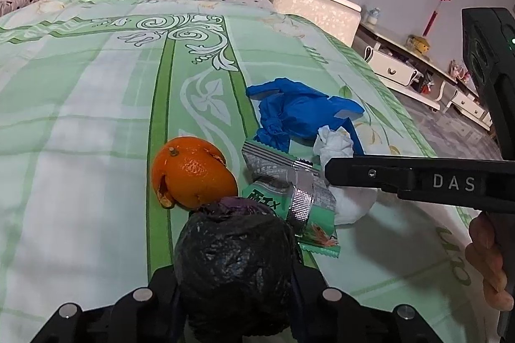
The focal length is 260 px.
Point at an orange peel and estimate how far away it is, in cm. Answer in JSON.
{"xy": [193, 174], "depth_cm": 15.1}
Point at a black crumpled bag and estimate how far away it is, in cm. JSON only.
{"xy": [235, 278], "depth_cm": 7.5}
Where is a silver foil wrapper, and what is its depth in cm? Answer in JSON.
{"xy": [279, 170], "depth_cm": 15.9}
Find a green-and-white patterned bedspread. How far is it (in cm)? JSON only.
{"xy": [71, 111], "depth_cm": 19.7}
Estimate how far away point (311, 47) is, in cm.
38.7
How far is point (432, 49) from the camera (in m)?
2.145
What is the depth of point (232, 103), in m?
0.249
